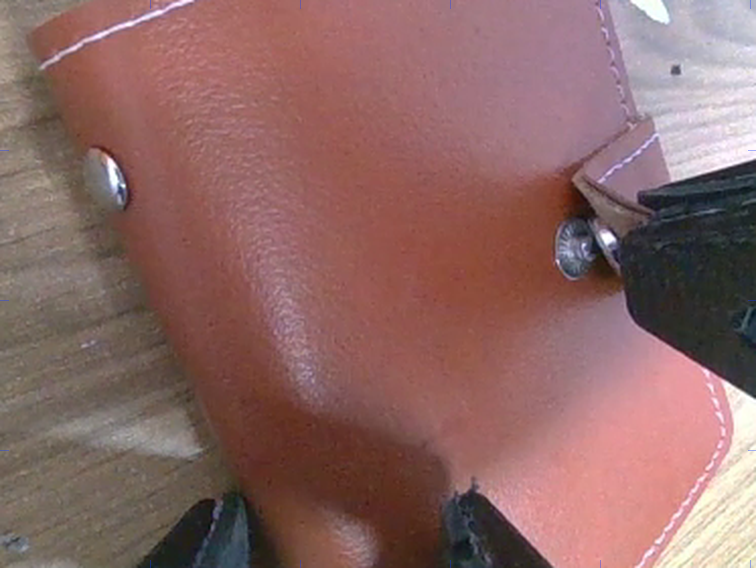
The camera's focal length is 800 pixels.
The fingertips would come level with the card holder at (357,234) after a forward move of 0.4 inches.
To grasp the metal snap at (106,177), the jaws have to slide left.
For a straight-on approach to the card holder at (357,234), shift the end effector 0.1 inches right and 1.4 inches up.
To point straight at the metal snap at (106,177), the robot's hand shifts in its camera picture up.
